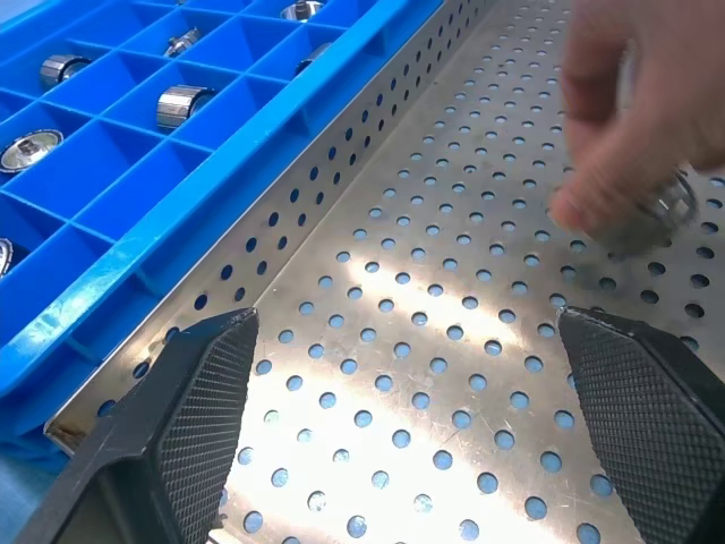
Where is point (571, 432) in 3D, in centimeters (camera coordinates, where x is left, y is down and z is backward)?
(-7.5, 5.7, -15.5)

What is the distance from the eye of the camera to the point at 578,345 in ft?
0.312

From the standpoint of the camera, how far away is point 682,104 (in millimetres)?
109

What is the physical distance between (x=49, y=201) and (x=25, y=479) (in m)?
0.130

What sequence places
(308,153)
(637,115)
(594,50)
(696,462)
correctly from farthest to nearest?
(308,153) → (594,50) → (637,115) → (696,462)

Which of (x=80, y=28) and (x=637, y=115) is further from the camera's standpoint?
(x=80, y=28)

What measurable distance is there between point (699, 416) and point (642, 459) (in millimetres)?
15

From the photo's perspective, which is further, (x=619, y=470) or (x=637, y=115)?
(x=637, y=115)

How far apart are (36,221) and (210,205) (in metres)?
0.099

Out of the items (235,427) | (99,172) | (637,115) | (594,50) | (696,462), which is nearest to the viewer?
(696,462)

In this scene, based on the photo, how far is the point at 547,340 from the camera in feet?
0.581

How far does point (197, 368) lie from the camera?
0.226ft

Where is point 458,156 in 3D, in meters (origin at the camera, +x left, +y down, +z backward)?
(-0.057, -0.063, -0.248)

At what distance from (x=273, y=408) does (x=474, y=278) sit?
102 millimetres

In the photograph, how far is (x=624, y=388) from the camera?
3.06 inches

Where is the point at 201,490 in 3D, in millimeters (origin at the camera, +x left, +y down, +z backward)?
(24, 34, -68)

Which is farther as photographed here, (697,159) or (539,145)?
(539,145)

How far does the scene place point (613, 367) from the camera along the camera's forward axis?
8.1 centimetres

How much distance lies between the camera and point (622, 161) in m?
0.126

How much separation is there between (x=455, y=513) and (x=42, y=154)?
0.267m

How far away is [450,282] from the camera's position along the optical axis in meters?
0.200

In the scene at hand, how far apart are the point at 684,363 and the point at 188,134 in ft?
0.733

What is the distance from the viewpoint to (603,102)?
16.9 centimetres
